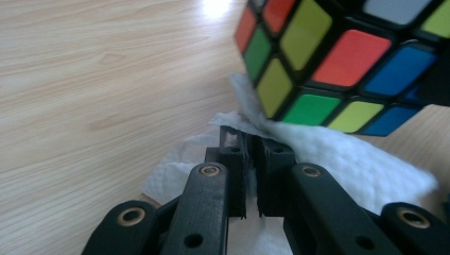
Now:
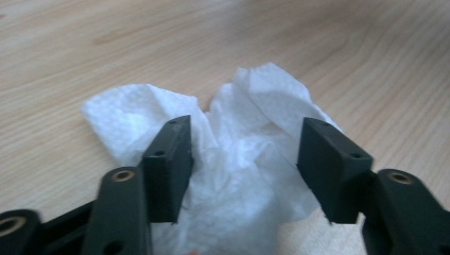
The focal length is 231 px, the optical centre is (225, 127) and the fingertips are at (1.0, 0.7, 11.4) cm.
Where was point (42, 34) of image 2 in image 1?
[37, 113]
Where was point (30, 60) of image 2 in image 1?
[19, 142]
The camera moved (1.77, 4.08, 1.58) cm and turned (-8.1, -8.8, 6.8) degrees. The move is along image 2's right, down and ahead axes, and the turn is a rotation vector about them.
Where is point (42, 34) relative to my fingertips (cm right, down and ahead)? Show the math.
Same point in image 1: (37, 113)
Lens distortion: small
With the camera's turn undone = (37, 113) rotated by (8.1, 8.8, -6.8) degrees = (86, 101)
Parallax in y = 101 - 34 = 67 px
Pixels from centre = 101 - 127 = -26 px
Depth = (focal length * move down - pixels from centre * move ahead) / parallax = (231 * 4.08 - (-26) * 1.58) / 67 = (942.48 - (-41.08)) / 67 = 983.56 / 67 = 14.7 cm
Right of the camera = (x - centre x) * depth / focal length = (42 - 225) * 14.7 / 231 = -11.6 cm
Down from the camera = (y - centre y) * depth / focal length = (34 - 127) * 14.7 / 231 = -5.9 cm
Offset = (right, down, depth) - fingertips = (-11.6, -5.9, 14.7) - (1.0, 0.7, 11.4) = (-12.6, -6.6, 3.3) cm
Would closing now pinch that exact spot? no
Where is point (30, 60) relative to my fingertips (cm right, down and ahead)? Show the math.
Same point in image 1: (19, 142)
Lens distortion: small
With the camera's turn undone = (19, 142) rotated by (8.1, 8.8, -6.8) degrees = (77, 129)
Parallax in y = 129 - 60 = 69 px
Pixels from centre = 129 - 127 = 2 px
Depth = (focal length * move down - pixels from centre * move ahead) / parallax = (231 * 4.08 - 2 * 1.58) / 69 = (942.48 - 3.16) / 69 = 939.32 / 69 = 13.6 cm
Right of the camera = (x - centre x) * depth / focal length = (30 - 225) * 13.6 / 231 = -11.5 cm
Down from the camera = (y - centre y) * depth / focal length = (60 - 127) * 13.6 / 231 = -3.9 cm
Offset = (right, down, depth) - fingertips = (-11.5, -3.9, 13.6) - (1.0, 0.7, 11.4) = (-12.5, -4.6, 2.2) cm
Would closing now pinch that exact spot? no
